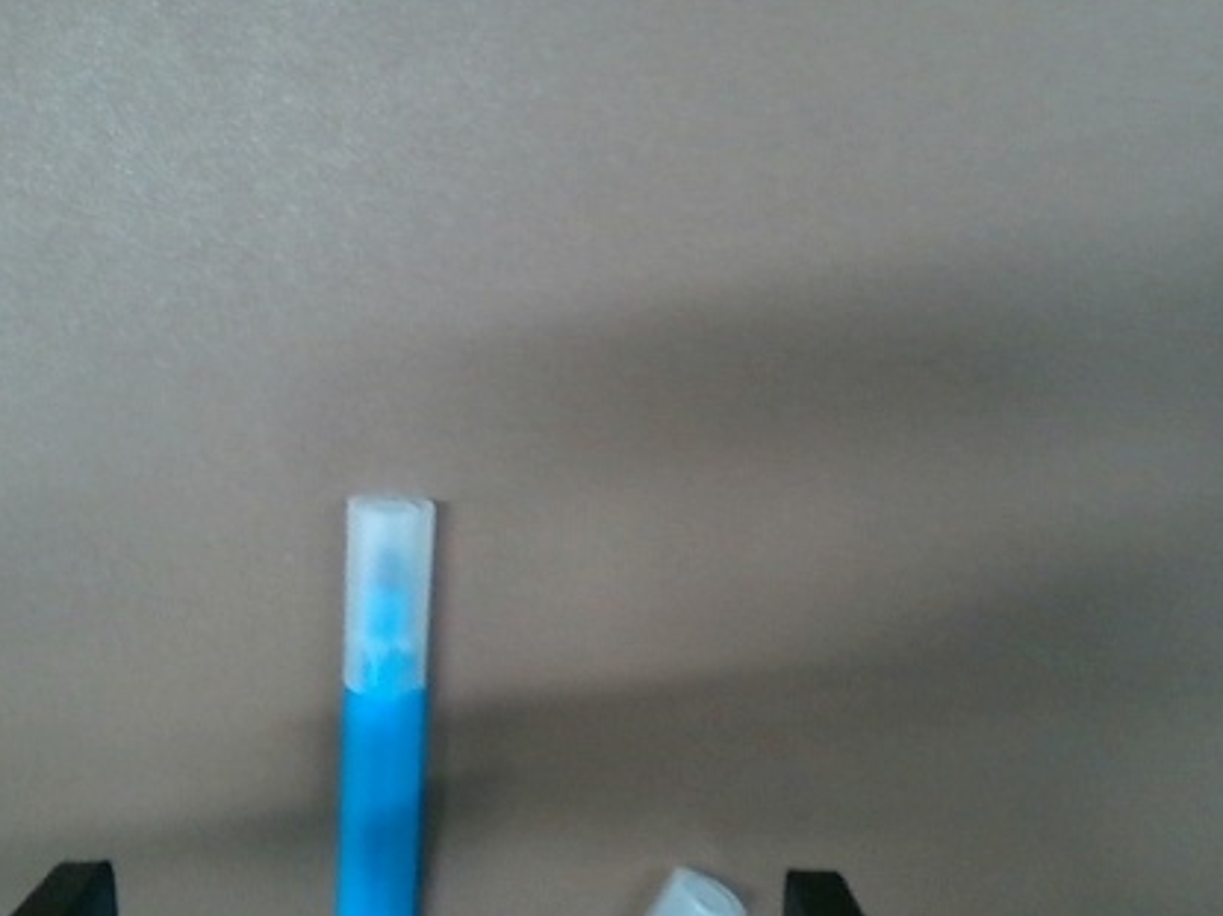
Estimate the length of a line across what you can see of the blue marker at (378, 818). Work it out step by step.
True span ≈ 1.7 cm
Edge pixels: (338, 817), (427, 820)
Span in pixels = √((427 - 338)² + (820 - 817)²) = 89 px
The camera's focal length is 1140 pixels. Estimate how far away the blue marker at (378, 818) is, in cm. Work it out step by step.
Distance from the camera = focal length · true span / span in pixels = 1140 · 1.7 / 89 = 21.8 cm
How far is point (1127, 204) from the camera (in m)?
0.198
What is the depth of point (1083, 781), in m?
0.221
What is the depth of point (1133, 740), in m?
0.219
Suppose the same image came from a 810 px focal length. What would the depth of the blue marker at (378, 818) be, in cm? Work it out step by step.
Distance from the camera = focal length · true span / span in pixels = 810 · 1.7 / 89 = 15.5 cm
